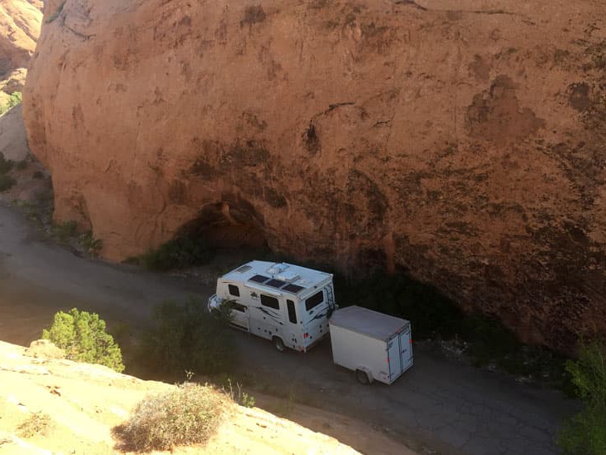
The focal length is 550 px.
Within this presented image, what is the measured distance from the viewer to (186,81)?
59.1 ft

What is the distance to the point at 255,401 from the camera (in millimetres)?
11570

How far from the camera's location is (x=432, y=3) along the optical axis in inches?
510

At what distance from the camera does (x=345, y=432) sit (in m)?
10.3

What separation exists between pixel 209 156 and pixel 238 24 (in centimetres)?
427

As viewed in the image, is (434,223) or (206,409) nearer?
(206,409)

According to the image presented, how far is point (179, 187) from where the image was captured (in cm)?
1934

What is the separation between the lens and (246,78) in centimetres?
1669

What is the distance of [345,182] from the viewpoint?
15407 millimetres

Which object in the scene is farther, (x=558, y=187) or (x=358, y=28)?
(x=358, y=28)

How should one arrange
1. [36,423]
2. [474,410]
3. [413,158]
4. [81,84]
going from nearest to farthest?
[36,423], [474,410], [413,158], [81,84]

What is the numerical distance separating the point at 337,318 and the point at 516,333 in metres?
4.38

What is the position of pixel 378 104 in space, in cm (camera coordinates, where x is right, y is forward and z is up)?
(196, 1424, 318)

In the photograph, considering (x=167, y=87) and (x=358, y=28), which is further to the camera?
(x=167, y=87)

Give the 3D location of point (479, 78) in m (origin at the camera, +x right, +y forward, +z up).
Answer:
(3.98, 12.44, 3.36)

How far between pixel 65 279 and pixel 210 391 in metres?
12.9

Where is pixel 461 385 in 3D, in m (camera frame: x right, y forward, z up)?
(3.52, 12.21, -3.50)

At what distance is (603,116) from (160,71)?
44.7 ft

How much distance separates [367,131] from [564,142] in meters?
4.93

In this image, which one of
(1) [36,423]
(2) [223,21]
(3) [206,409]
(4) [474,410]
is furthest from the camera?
(2) [223,21]

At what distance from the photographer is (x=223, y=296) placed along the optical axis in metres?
14.9

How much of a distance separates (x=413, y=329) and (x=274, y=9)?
9722mm

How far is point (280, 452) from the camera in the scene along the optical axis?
280 inches
